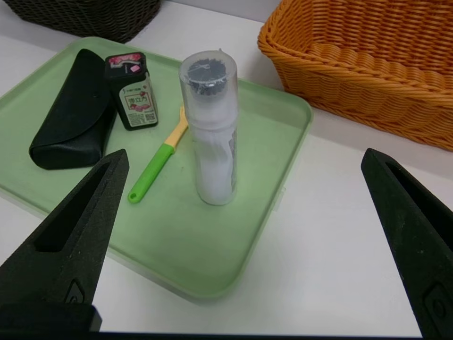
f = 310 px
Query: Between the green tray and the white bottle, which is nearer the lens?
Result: white bottle
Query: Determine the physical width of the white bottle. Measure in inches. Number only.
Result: 1.3
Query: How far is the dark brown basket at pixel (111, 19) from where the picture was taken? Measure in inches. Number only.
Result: 17.1
